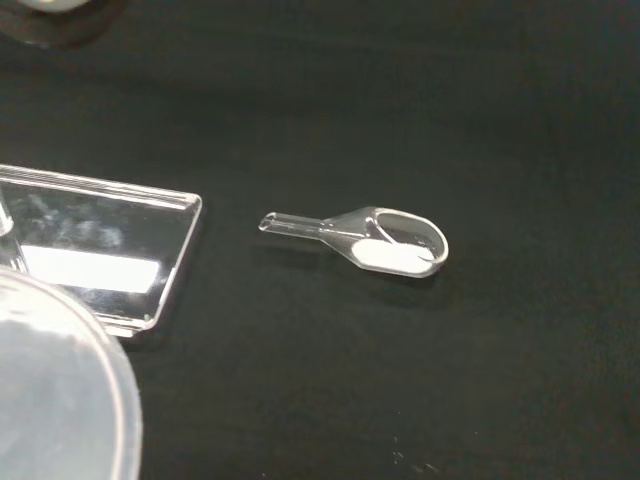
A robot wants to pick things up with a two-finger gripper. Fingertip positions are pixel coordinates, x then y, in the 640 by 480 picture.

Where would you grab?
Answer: [[351, 287], [363, 204]]

